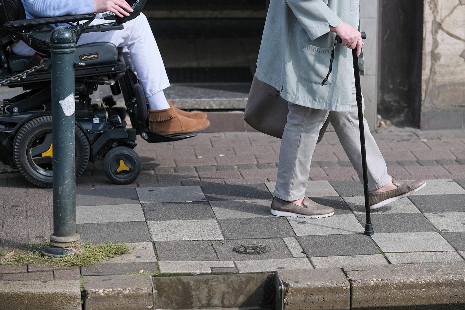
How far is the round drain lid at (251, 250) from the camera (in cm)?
679.7
